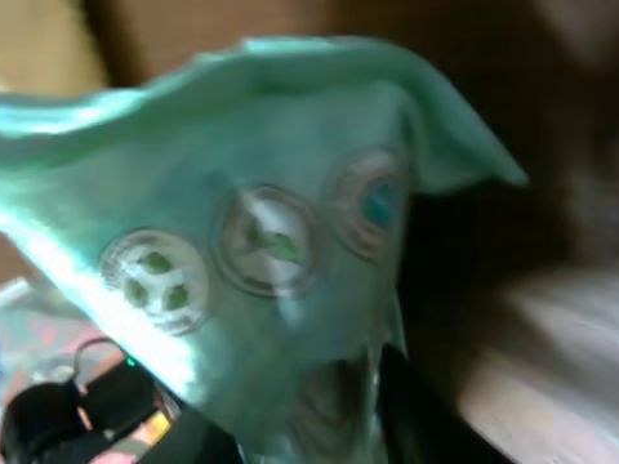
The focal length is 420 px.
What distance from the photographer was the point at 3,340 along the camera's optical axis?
864 mm

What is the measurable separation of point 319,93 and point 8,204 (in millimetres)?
52

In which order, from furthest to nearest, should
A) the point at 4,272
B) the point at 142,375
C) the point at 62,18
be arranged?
the point at 4,272
the point at 142,375
the point at 62,18

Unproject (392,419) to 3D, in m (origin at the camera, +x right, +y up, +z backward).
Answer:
(0.014, -0.032, -0.072)

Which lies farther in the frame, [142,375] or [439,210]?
[142,375]

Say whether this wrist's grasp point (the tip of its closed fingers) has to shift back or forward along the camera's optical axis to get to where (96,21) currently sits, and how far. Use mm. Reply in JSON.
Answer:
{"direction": "forward", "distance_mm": 67}

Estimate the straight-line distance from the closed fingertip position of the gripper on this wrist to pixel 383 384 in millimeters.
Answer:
24

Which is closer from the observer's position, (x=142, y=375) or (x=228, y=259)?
(x=228, y=259)

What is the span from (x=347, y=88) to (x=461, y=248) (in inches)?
1.47

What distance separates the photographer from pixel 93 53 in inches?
6.41

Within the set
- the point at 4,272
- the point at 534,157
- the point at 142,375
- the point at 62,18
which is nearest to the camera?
the point at 534,157

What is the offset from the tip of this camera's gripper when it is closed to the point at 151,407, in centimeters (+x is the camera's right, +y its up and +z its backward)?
(-17.1, -15.8, -35.9)

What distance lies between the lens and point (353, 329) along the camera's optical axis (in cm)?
6.9

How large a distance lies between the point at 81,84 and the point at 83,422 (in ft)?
1.275

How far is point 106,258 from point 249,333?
25mm

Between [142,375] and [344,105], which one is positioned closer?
[344,105]

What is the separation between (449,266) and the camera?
0.085 meters

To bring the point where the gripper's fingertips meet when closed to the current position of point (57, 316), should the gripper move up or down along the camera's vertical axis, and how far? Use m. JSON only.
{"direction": "down", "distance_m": 0.154}

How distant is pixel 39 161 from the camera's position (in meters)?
0.064

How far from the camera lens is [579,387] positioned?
73 mm

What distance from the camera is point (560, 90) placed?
55mm

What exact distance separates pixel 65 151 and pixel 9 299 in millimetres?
988

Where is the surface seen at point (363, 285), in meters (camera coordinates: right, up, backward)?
(0.009, -0.009, -0.069)

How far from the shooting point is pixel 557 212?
63mm

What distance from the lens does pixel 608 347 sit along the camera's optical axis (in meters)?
0.066

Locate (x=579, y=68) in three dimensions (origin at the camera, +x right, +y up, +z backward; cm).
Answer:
(3.4, 2.0, -5.2)

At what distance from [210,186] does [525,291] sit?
0.186 ft
